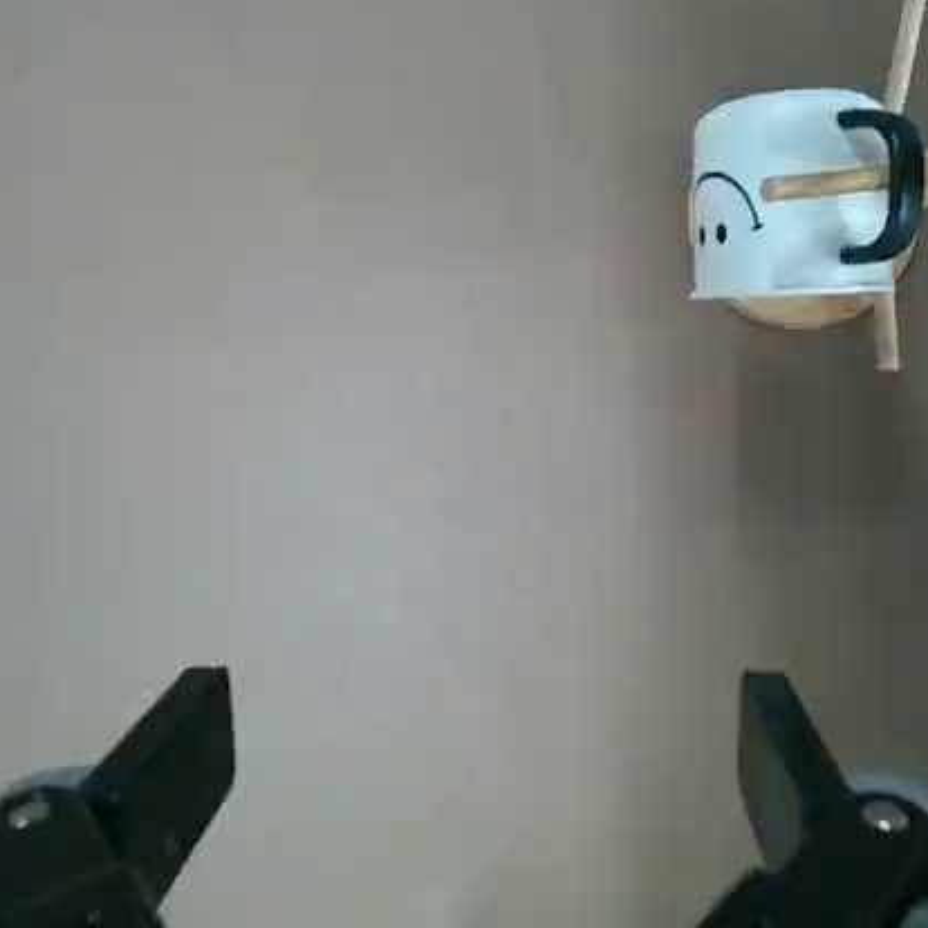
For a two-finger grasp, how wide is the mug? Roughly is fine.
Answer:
In reality, the mug is 4 inches wide.
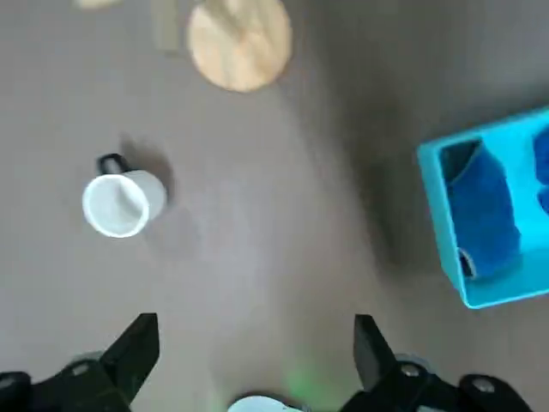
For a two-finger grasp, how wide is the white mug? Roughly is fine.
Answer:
In reality, the white mug is 4 inches wide.
